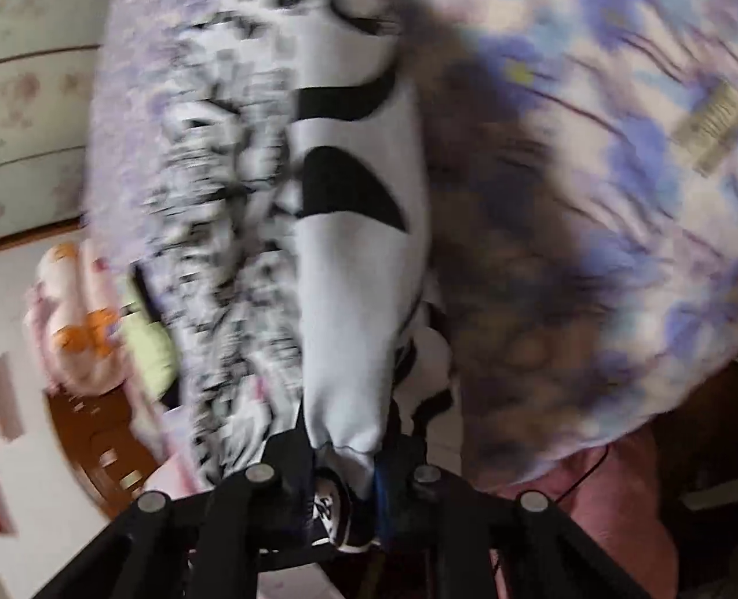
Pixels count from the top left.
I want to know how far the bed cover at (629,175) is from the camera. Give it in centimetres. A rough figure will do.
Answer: Somewhere near 15 centimetres.
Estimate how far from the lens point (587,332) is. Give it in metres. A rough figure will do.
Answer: I'd say 0.18 metres.
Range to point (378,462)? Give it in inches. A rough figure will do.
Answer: About 3 inches.
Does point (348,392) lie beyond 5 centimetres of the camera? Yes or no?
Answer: Yes
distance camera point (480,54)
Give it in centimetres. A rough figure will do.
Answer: It's roughly 17 centimetres from the lens.
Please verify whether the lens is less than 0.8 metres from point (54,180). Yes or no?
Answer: No
